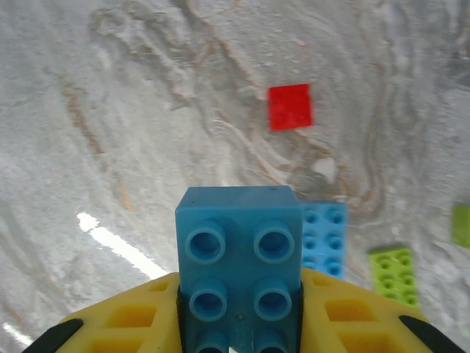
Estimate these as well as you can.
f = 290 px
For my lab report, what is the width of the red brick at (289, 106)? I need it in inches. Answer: About 1.3 inches.
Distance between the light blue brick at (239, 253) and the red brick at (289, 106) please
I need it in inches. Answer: About 6.4 inches.
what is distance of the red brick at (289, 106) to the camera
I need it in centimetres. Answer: About 21.2 centimetres.
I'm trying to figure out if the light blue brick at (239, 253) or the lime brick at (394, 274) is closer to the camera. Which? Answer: The light blue brick.
